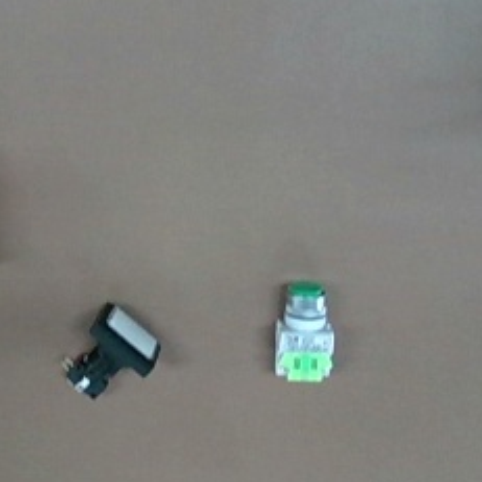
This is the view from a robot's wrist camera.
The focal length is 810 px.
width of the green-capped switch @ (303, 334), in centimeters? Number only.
3.9

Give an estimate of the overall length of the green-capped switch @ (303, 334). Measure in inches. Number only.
2.6

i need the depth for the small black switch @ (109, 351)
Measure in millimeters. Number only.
542

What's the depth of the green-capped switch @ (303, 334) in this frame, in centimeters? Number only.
55.0

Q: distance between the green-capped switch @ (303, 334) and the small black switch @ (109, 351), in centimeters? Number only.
13.2

